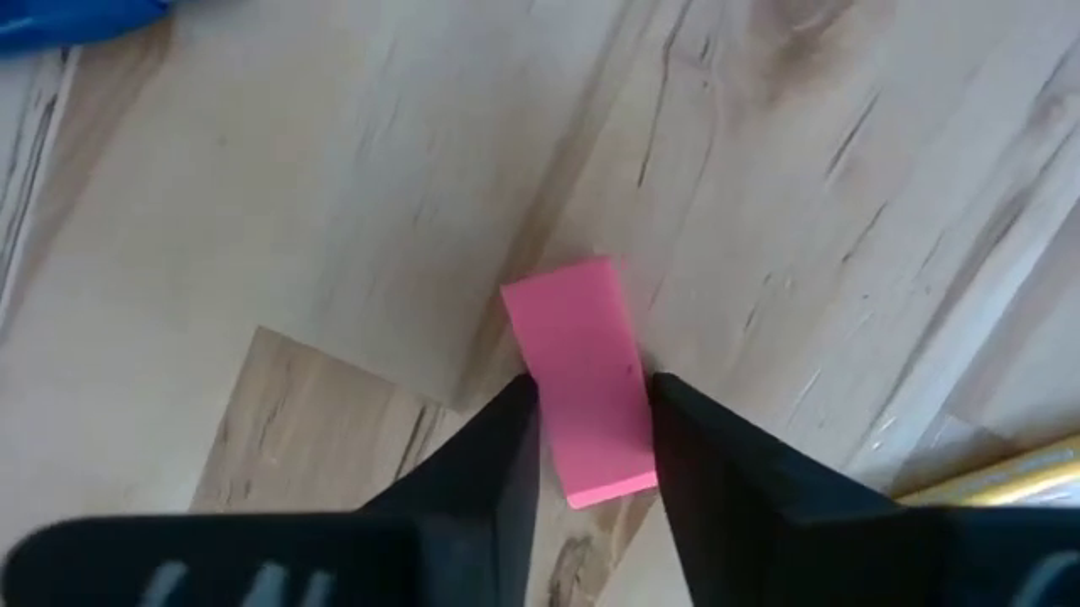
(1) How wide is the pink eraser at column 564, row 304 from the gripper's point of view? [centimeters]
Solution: 1.8
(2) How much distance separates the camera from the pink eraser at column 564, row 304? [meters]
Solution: 0.094
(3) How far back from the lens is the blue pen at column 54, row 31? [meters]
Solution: 0.085
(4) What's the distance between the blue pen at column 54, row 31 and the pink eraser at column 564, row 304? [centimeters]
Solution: 9.1
